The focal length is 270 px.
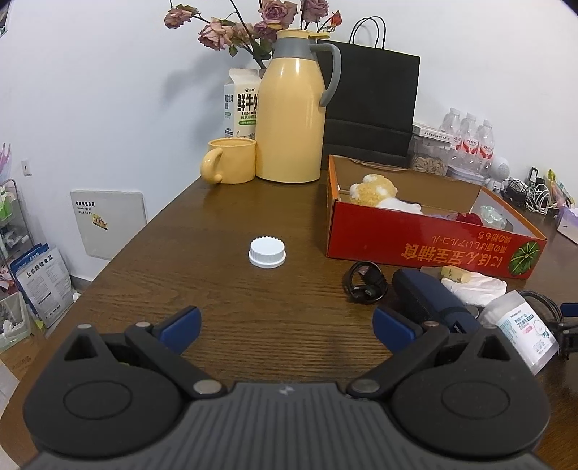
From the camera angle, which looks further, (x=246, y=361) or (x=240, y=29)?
(x=240, y=29)

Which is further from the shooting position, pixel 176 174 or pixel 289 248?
pixel 176 174

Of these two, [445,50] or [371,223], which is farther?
[445,50]

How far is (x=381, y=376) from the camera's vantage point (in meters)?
0.065

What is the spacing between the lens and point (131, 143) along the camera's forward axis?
775mm

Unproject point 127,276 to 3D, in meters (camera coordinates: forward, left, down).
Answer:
(0.256, 0.175, 0.038)

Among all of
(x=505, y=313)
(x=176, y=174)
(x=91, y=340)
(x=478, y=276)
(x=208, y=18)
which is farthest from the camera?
(x=176, y=174)

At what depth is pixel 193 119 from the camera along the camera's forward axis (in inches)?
28.62

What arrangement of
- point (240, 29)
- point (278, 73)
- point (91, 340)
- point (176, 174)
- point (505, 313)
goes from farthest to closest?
point (176, 174)
point (240, 29)
point (278, 73)
point (505, 313)
point (91, 340)

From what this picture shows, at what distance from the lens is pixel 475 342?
7.3cm

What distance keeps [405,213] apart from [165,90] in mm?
787

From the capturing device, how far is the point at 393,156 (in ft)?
2.012

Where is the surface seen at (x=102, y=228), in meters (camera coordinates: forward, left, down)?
(0.953, 0.788, -0.056)

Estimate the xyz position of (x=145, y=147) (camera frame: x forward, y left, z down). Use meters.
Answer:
(0.780, 0.479, -0.316)

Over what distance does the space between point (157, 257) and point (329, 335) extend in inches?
8.32

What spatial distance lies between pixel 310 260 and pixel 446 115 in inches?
26.44

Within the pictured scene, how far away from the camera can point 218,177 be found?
1.613ft

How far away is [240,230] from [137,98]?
27.86 inches

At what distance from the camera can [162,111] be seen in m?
0.717

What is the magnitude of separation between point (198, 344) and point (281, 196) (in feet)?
1.061

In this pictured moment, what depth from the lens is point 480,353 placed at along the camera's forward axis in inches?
2.80

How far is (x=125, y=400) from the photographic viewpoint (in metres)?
0.047

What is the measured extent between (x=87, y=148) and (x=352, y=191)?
100.8 centimetres
